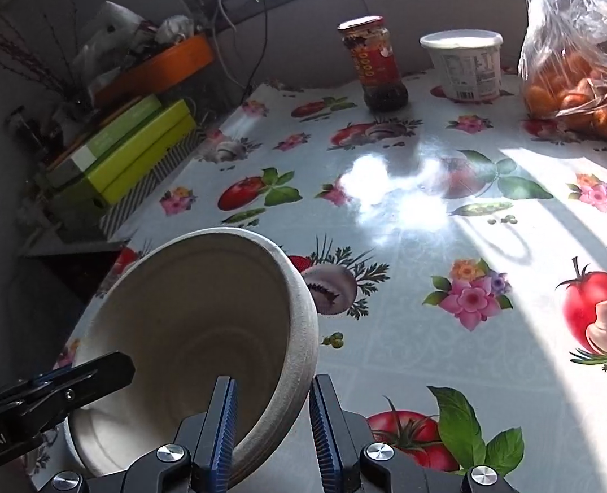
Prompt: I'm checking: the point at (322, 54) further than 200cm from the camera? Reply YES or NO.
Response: NO

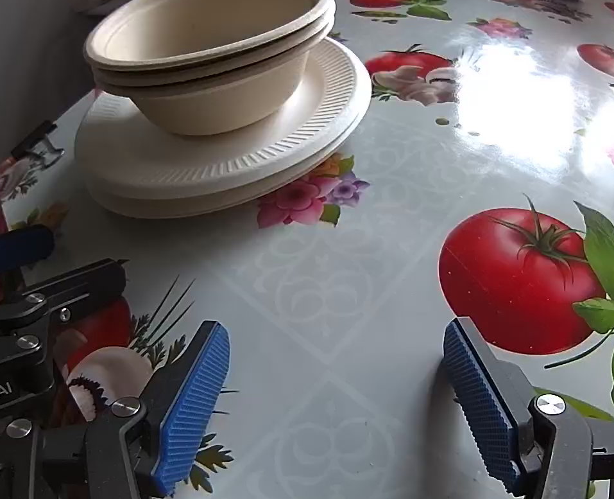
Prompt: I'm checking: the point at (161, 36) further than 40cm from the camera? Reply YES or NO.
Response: NO

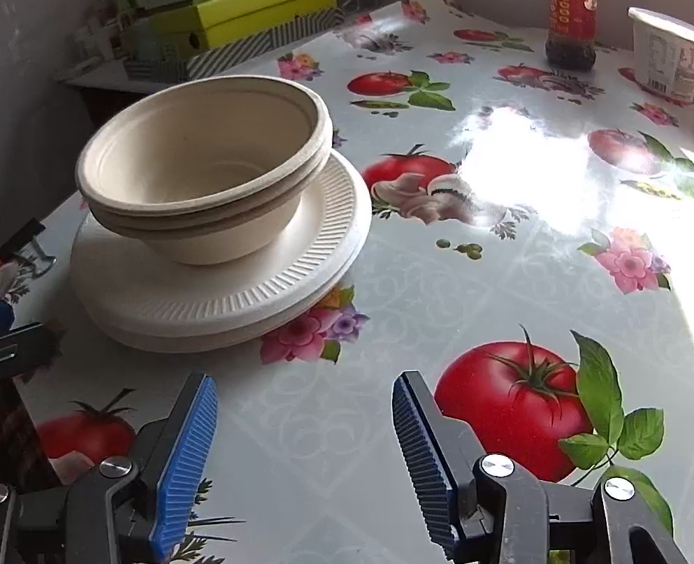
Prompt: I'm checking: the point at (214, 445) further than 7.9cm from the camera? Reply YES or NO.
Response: YES

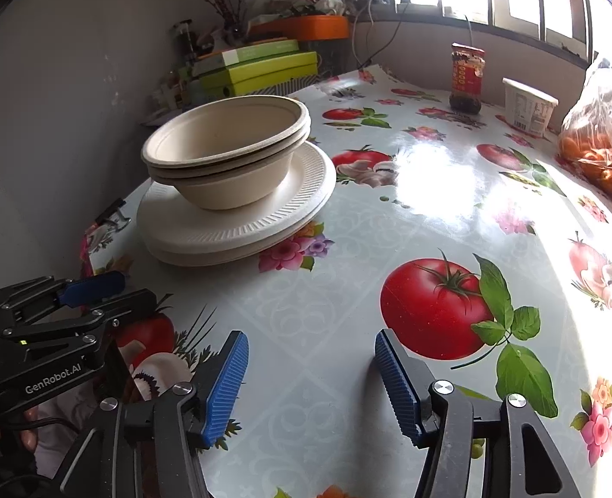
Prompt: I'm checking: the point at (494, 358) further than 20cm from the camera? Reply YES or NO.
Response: NO

